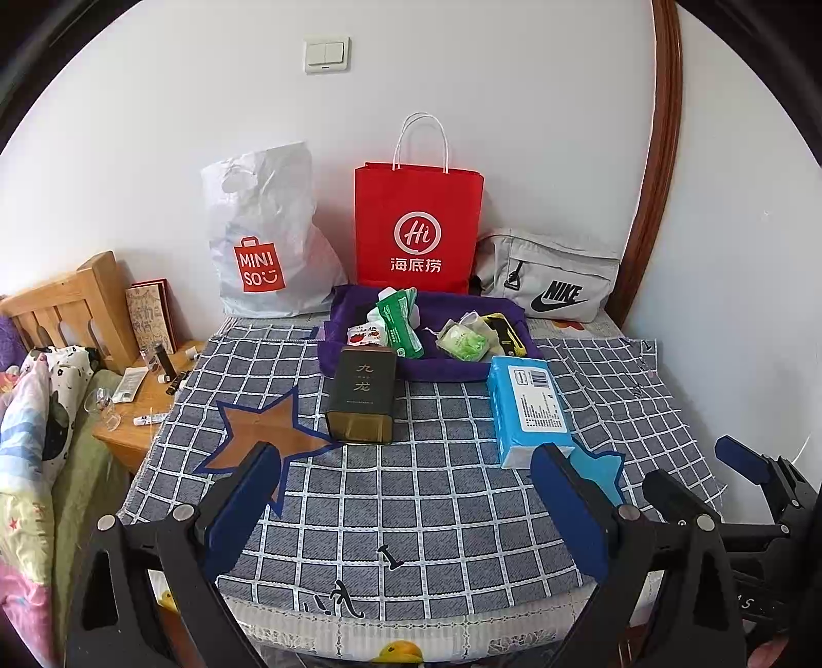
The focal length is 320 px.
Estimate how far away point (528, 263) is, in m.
0.59
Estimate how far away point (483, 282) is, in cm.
63.6
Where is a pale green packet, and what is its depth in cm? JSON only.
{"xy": [463, 342], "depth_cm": 50.2}
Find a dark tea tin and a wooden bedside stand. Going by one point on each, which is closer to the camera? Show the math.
Dark tea tin: at (362, 393), depth ≈ 37.1 cm
Wooden bedside stand: at (139, 401), depth ≈ 58.3 cm
Compare the depths: 37.1 < 58.3
Closer: dark tea tin
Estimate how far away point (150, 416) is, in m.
0.55
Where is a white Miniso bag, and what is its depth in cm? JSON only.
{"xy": [262, 242], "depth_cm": 44.6}
